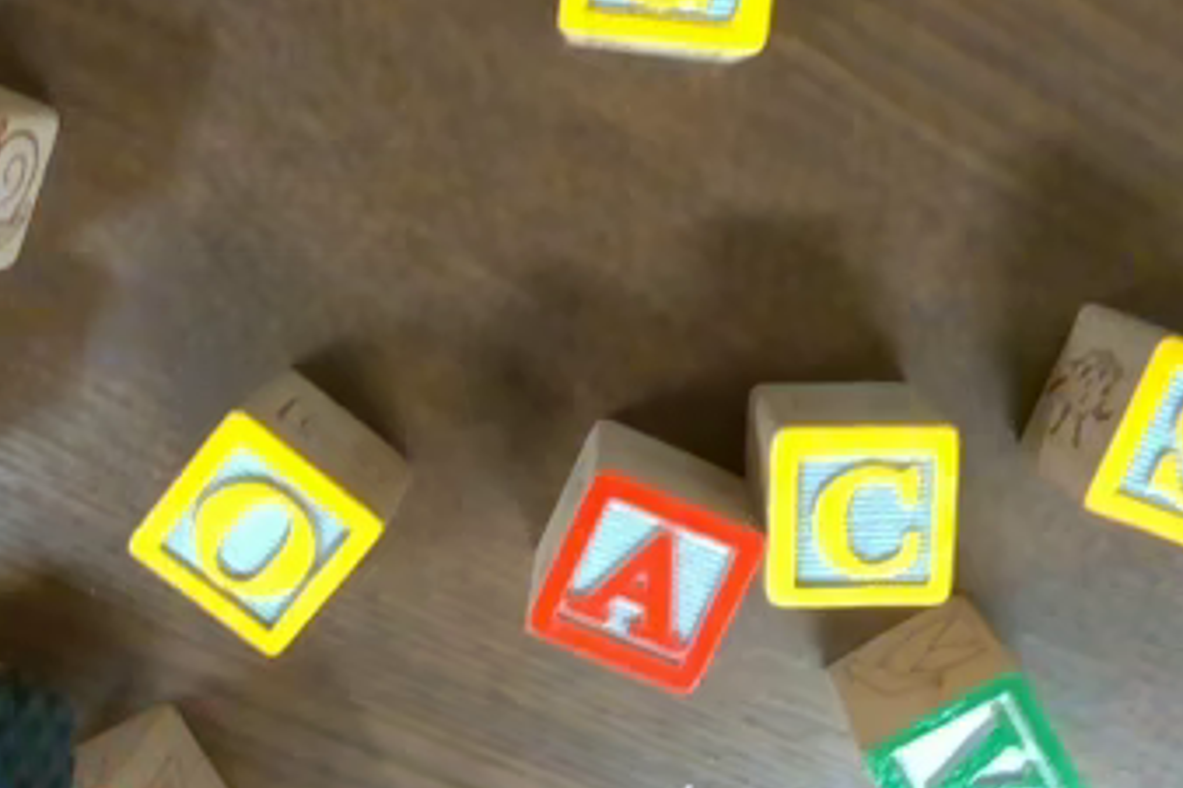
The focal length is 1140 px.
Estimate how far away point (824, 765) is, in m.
0.221
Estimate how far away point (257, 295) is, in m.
0.202
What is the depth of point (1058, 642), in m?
0.217
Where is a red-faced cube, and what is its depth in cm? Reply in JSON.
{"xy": [649, 551], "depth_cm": 18.0}
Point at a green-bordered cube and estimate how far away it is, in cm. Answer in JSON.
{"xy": [953, 730], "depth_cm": 18.7}
